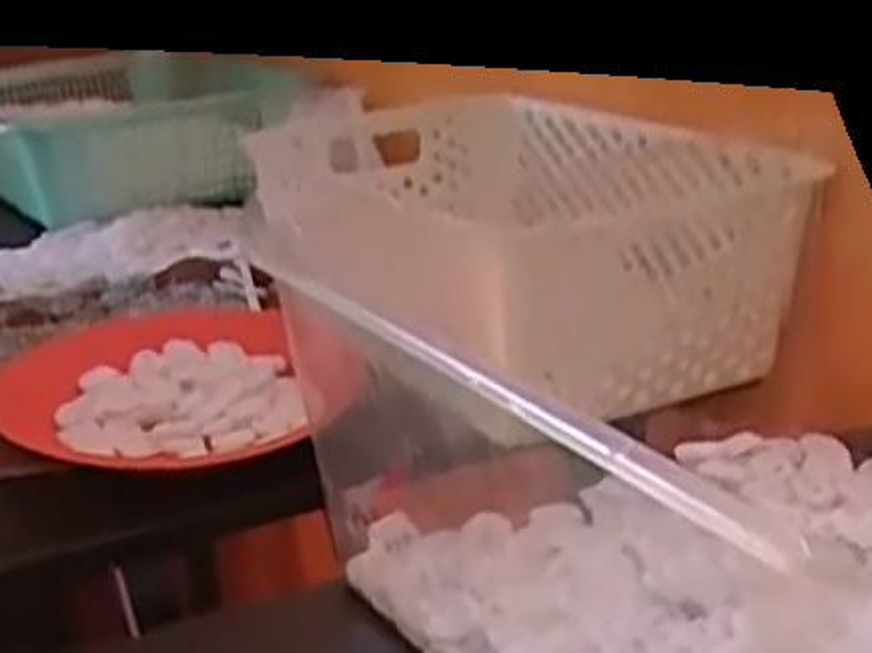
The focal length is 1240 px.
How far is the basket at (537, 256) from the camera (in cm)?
75.5
